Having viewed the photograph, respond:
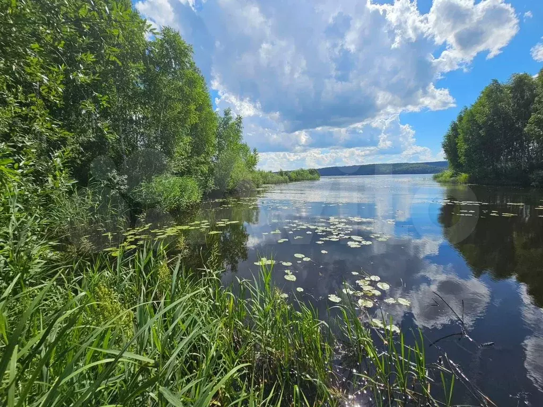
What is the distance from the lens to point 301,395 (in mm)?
2109

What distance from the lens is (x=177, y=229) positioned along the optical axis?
322 inches

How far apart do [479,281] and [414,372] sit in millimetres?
3188

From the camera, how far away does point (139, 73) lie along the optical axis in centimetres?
1184

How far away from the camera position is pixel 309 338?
2311 mm

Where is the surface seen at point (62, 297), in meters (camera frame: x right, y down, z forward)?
(-2.28, 1.03, 2.49)

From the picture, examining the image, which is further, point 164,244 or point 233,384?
point 164,244

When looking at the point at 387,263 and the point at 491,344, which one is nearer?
the point at 491,344

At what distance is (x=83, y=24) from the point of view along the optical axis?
2.71 metres

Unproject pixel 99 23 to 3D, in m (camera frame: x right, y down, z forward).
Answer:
(-2.17, -2.28, 2.88)

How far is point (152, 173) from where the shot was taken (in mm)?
12742

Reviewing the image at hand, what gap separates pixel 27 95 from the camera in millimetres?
3311

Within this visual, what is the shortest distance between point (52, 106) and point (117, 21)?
8338mm

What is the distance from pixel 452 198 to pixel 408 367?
61.3 ft

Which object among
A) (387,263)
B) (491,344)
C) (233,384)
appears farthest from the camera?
(387,263)

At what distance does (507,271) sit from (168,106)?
52.0 feet

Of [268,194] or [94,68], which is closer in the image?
[94,68]

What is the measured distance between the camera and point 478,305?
11.6 feet

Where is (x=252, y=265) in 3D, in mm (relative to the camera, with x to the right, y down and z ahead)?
(-443, 1455, 5363)

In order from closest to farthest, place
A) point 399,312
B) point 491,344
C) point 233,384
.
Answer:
point 233,384, point 491,344, point 399,312

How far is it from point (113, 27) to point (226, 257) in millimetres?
4789

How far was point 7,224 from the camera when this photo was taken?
8.28 ft

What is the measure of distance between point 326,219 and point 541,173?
23327mm
